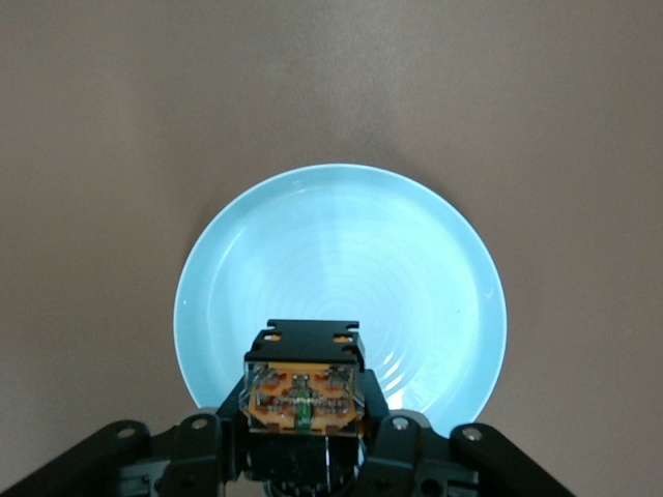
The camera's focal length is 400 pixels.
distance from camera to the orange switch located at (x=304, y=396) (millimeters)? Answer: 118
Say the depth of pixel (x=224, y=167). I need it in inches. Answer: 9.2
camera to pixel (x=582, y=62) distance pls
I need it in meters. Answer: 0.220
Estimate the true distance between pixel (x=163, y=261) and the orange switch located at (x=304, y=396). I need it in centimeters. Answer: 16.0
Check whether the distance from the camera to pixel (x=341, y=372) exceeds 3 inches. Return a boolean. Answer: true
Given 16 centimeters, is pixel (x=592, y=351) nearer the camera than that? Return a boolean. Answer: false
